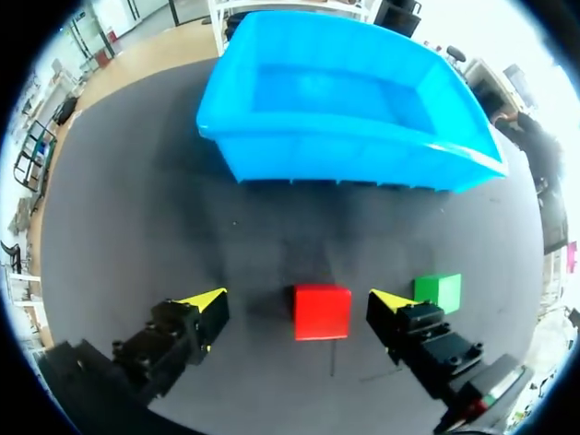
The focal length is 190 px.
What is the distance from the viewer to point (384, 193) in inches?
5.49

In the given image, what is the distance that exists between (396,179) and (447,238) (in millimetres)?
82

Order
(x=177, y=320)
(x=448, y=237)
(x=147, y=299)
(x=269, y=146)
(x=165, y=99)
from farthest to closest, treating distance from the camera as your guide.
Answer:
(x=165, y=99) → (x=448, y=237) → (x=147, y=299) → (x=269, y=146) → (x=177, y=320)

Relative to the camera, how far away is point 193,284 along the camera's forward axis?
0.394 feet

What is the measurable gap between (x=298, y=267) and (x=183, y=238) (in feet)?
0.28

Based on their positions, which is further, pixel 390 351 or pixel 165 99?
pixel 165 99

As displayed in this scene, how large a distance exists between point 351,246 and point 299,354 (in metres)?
0.09

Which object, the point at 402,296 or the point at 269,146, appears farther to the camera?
the point at 402,296

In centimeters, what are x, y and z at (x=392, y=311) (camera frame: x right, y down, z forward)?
(4.3, 4.0, 6.7)

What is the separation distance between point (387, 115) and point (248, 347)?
23.8 cm

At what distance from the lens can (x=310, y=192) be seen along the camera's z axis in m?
0.14

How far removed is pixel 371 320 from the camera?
88 millimetres

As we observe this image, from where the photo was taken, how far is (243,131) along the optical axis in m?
0.07

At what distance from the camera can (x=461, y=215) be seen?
14.3 cm

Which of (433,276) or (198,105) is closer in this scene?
(433,276)

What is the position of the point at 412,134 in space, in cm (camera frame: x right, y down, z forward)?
(5.7, -4.0, 7.2)

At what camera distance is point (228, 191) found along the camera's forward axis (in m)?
0.14

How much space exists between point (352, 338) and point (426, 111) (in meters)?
0.26

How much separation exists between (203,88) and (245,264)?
0.19 m

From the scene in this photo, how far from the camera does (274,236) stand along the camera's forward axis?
0.13 m

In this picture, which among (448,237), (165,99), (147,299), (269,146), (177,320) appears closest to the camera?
(177,320)

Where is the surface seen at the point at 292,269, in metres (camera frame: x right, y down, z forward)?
(0.002, 0.035, 0.126)

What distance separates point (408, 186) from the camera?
14.2 cm
